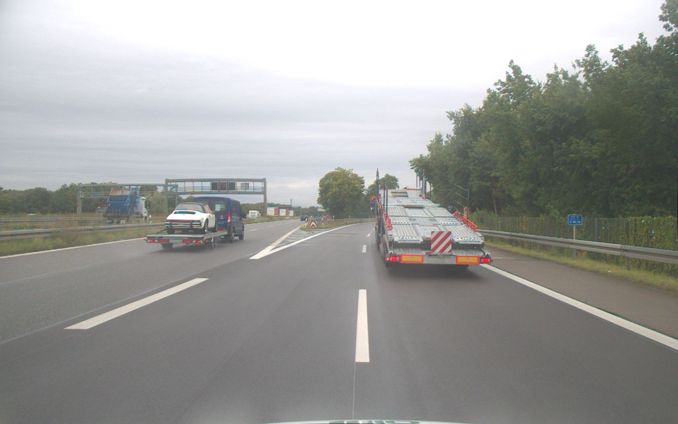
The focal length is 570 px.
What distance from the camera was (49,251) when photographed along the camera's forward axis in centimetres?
2195

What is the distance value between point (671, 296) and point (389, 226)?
7.07m

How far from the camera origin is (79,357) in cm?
606

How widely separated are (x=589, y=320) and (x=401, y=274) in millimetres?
5392

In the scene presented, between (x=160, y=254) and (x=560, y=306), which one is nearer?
(x=560, y=306)

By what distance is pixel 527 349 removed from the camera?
21.7ft

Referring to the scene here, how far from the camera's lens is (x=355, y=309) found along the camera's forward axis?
376 inches

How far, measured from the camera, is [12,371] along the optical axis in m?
5.45

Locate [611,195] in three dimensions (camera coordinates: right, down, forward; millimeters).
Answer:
(12357, -567, 26417)

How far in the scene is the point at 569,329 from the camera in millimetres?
7964

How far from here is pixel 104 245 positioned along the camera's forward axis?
87.4 ft

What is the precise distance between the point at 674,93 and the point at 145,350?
21.3 m

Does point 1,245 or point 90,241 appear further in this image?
point 90,241

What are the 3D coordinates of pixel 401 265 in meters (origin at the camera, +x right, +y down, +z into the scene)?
(1.35, 1.29, 13.47)

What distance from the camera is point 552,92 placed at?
30.4 meters

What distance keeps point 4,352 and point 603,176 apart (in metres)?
24.8

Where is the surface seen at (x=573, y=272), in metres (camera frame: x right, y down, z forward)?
(6.60, 1.75, 16.46)

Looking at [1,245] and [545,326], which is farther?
[1,245]

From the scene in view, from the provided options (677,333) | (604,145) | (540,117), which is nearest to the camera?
(677,333)

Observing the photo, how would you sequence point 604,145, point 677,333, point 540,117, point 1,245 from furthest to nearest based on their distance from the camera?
point 540,117, point 604,145, point 1,245, point 677,333

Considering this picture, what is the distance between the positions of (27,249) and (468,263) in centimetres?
1610

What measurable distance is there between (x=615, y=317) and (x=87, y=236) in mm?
24164

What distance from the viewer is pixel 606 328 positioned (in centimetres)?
804
